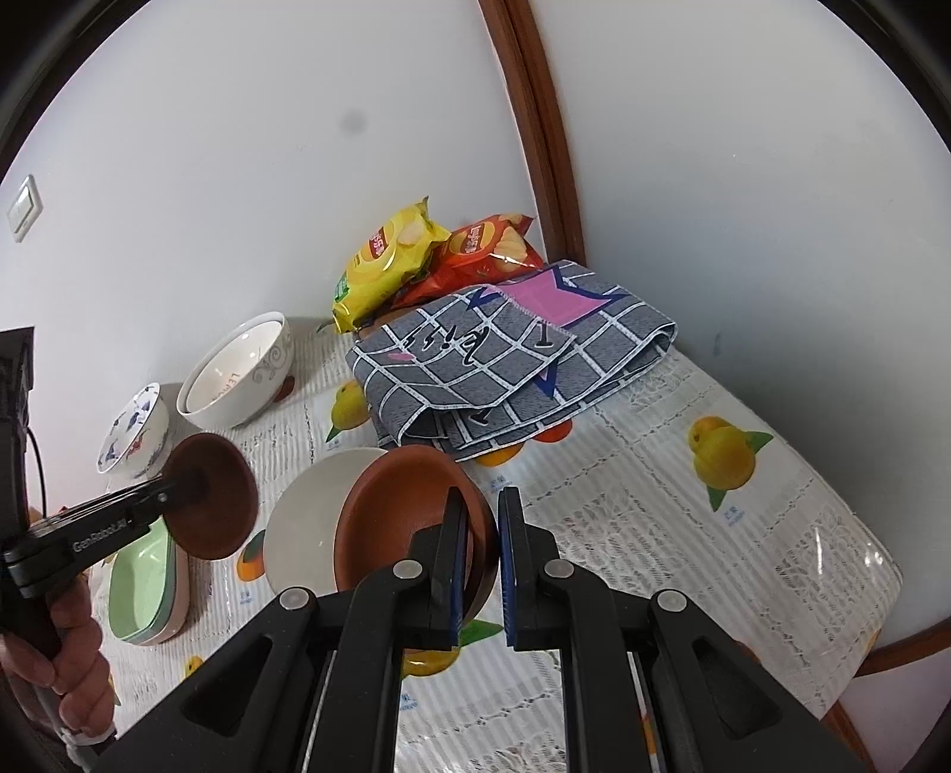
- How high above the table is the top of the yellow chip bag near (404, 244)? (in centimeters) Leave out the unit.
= 11.7
